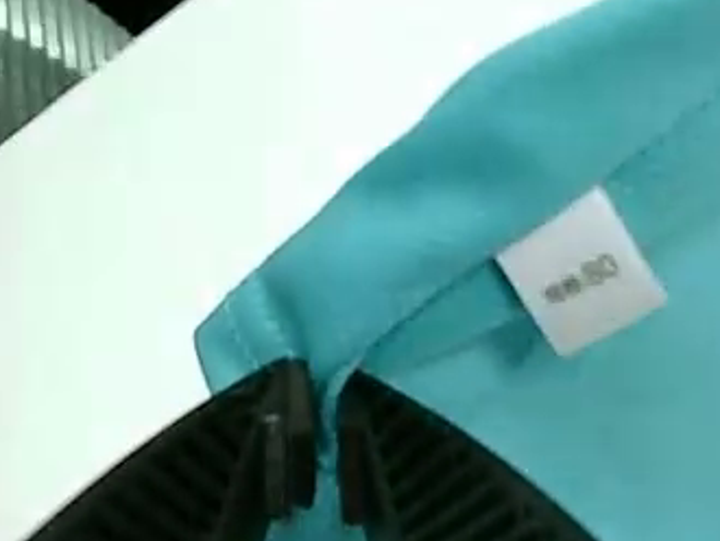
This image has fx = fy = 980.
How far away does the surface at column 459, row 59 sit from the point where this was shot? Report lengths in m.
Approximately 0.392m.
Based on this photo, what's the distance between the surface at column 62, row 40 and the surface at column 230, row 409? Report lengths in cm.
About 113.6cm.
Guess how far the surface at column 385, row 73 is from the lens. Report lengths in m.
The surface at column 385, row 73 sits about 0.413m away.
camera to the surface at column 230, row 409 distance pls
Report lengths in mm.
Around 120mm.
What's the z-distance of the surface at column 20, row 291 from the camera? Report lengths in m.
Estimated at 0.513m.
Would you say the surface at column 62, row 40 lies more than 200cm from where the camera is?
no
